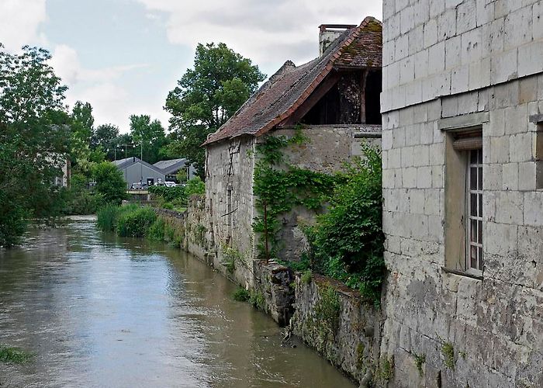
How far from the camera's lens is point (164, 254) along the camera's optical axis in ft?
94.7

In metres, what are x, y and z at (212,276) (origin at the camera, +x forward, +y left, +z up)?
(21.91, 1.79, -2.52)

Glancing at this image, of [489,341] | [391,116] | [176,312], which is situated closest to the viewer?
[489,341]

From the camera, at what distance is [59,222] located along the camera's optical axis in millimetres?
30031

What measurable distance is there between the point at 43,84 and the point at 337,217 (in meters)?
20.9

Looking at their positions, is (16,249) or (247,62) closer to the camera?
(16,249)

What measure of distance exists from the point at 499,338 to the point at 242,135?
1179 cm

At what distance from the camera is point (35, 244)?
33.6m

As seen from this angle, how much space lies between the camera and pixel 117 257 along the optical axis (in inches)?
1082

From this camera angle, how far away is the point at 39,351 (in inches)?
502

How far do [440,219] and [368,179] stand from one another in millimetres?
2305

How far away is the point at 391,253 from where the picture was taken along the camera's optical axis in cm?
955

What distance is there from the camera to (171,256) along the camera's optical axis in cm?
2798

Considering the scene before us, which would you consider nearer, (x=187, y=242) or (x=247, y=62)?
(x=187, y=242)

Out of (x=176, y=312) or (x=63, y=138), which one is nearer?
(x=176, y=312)

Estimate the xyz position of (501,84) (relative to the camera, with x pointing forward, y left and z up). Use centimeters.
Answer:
(703, -225, 107)

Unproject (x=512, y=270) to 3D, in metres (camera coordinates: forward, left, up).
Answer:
(6.81, -2.29, -0.73)

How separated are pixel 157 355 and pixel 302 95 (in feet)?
23.3

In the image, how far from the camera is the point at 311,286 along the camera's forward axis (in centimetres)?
1248

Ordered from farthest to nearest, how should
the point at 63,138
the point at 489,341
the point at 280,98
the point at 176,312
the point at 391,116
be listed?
1. the point at 63,138
2. the point at 280,98
3. the point at 176,312
4. the point at 391,116
5. the point at 489,341

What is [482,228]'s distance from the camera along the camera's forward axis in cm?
742

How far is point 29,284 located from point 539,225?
681 inches

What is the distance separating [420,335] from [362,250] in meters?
1.65
